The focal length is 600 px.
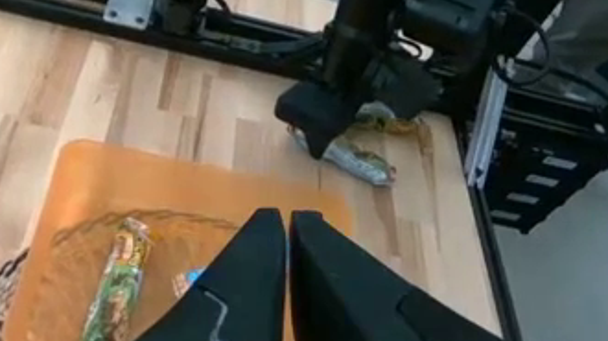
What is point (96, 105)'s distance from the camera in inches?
23.34

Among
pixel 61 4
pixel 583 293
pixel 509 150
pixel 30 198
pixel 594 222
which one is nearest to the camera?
pixel 30 198

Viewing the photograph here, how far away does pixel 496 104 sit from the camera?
711 millimetres

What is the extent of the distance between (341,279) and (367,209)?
22.08 inches

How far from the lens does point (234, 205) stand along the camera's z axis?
0.55 m

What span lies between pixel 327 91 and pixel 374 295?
513 millimetres

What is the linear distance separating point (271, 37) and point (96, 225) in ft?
1.11

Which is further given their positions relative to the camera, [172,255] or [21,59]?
[21,59]

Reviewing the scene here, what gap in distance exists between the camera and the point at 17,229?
0.49 metres

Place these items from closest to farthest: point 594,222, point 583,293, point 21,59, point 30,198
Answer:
point 30,198 < point 21,59 < point 583,293 < point 594,222

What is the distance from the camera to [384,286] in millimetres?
77

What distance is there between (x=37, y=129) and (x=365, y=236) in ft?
1.11

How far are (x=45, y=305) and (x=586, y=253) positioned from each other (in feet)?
6.17

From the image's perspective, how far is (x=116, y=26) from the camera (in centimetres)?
65.2

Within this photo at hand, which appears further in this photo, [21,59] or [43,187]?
[21,59]

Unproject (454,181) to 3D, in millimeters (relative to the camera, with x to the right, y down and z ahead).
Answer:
(168, 11, 706)

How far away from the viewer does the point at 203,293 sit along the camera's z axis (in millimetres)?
73

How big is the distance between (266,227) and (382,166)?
568 millimetres

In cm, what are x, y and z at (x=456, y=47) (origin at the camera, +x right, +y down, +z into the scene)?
(12.4, -10.3, 50.8)

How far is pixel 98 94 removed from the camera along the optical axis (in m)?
0.60

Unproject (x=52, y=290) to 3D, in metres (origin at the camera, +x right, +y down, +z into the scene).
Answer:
(-0.202, 0.096, 0.463)

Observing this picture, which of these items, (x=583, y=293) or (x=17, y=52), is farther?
(x=583, y=293)

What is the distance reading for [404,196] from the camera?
2.182 ft
